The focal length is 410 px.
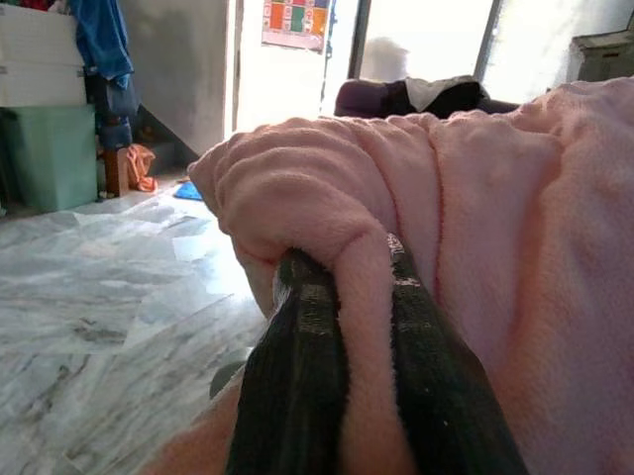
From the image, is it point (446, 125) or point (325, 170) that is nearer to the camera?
point (325, 170)

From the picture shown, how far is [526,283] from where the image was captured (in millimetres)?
91

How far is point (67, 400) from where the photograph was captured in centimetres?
101.9

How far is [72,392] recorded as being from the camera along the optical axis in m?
1.04

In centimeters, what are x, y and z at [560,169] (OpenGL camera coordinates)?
(6.9, 1.8, -11.4)

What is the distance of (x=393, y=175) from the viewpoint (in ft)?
0.36

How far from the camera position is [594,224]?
3.66 inches

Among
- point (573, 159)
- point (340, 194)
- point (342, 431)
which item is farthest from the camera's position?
point (573, 159)

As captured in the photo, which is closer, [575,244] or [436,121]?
[575,244]

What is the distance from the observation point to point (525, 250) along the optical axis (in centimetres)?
9.7

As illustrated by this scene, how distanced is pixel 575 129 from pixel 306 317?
113mm

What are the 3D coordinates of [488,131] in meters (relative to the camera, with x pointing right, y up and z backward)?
(0.054, 0.033, -0.129)

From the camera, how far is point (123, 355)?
3.887 ft

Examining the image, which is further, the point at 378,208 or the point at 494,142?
the point at 494,142

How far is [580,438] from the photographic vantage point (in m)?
0.07

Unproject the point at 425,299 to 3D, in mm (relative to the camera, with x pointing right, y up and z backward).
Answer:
(18, -11, -67)

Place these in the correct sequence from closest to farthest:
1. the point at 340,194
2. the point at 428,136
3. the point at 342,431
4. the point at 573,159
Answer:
1. the point at 342,431
2. the point at 340,194
3. the point at 573,159
4. the point at 428,136

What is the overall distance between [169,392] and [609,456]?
3.870 ft

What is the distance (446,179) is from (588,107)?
0.06 m

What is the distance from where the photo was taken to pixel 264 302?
10.9 centimetres

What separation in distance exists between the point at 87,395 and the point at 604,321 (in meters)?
1.24

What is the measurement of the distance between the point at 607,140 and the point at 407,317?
0.308 ft

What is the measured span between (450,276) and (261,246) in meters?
0.04
